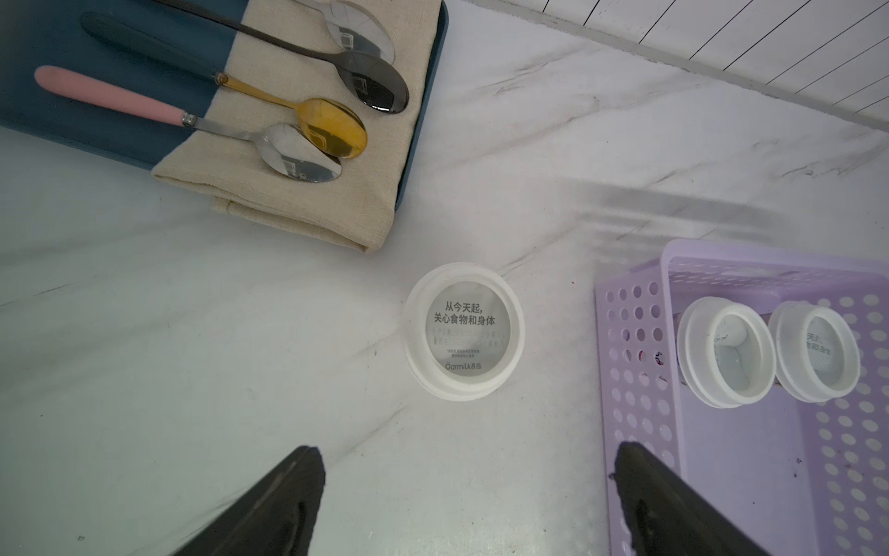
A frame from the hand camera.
Horizontally in the image, the lilac basket seen at <788, 462> is, relative to the dark blue tray seen at <100, 126>, to the right.
If the robot picked up the beige woven cloth seen at <341, 211>, it would carry it to the dark blue tray seen at <100, 126> by moving it to the left in the frame.
The dark blue tray seen at <100, 126> is the target; the vertical direction the lilac basket seen at <788, 462> needs to travel in the image is up.
the depth move for the lilac basket seen at <788, 462> to reach the dark blue tray seen at <100, 126>, relative to the camera, is closer
The way the dark blue tray seen at <100, 126> must go, vertically in the frame, to land at the beige woven cloth seen at <341, 211> is down.
